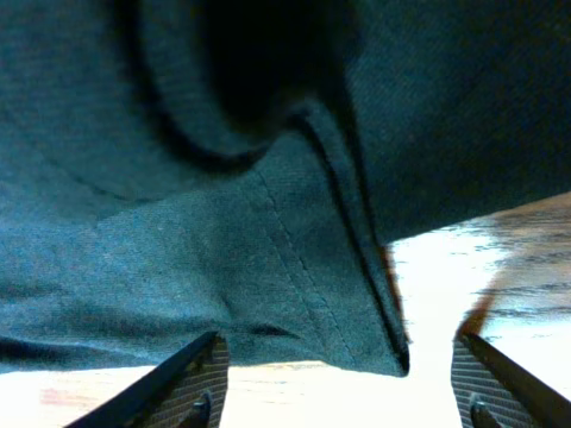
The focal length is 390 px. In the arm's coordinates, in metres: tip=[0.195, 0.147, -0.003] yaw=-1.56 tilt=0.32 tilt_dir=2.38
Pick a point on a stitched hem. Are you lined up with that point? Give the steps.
Stitched hem: pixel (307, 262)
Where the gripper would land: (345, 329)
Offset right in the picture ≈ -0.010 m
Offset up in the picture ≈ 0.022 m
Picture right, in the arm's axes = (cos(yaw), sin(yaw)) = (cos(-1.56), sin(-1.56)) = (0.011, -1.000)
Picture up, in the arm's axes = (-sin(yaw), cos(yaw)) = (1.000, 0.011)
Move = offset right · picture right + offset up · picture up = -0.010 · (0.011, -1.000) + 0.022 · (1.000, 0.011) = (0.022, 0.010) m
Target = tip + move = (0.195, 0.147) + (0.022, 0.010) = (0.217, 0.157) m
Distance to move = √(0.022² + 0.010²) = 0.024 m
Lined up (within 0.02 m)? 0.024 ≥ 0.02, so no
